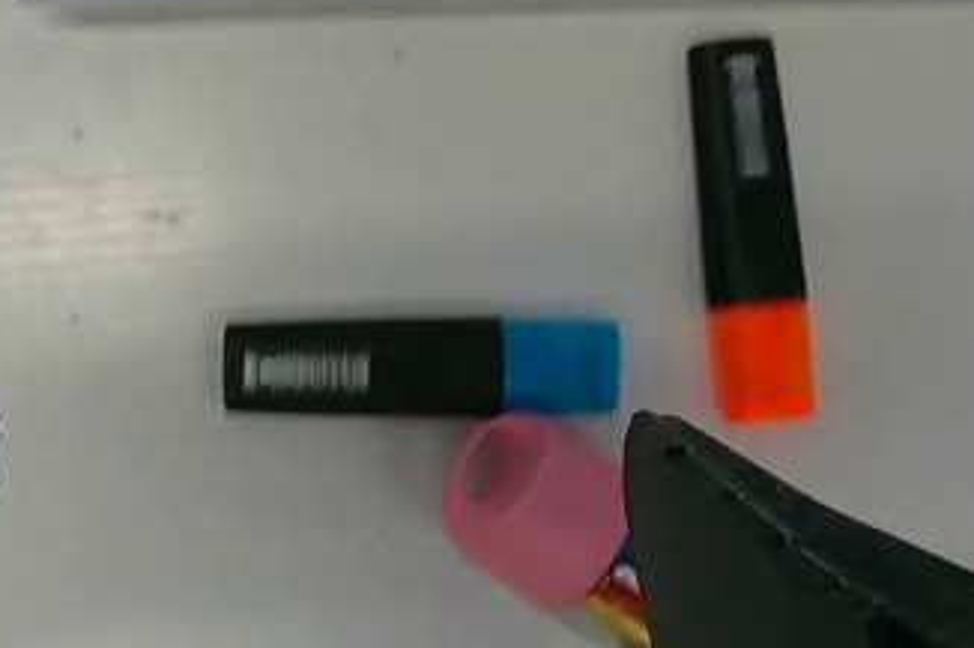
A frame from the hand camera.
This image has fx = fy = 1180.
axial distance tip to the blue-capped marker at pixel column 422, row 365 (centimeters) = 10
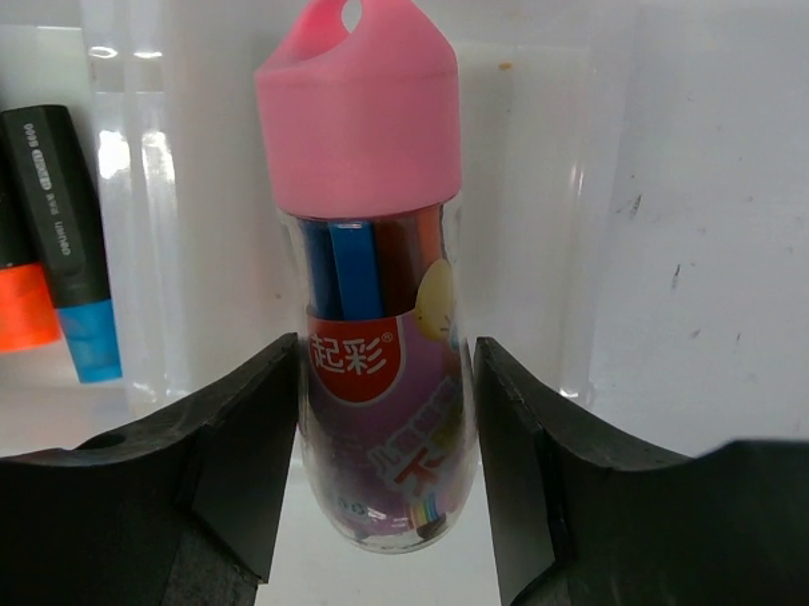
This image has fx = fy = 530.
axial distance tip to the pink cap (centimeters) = 1
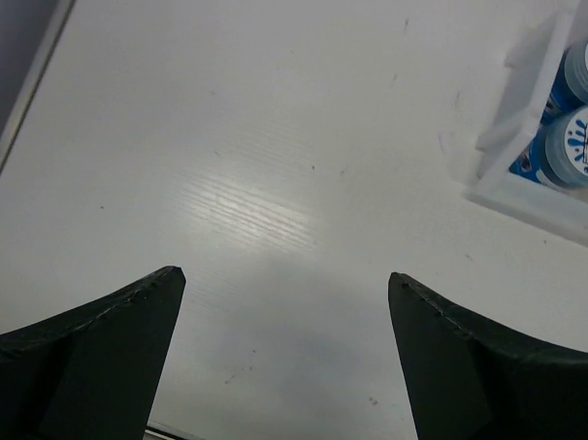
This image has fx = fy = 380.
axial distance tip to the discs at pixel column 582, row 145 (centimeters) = 16
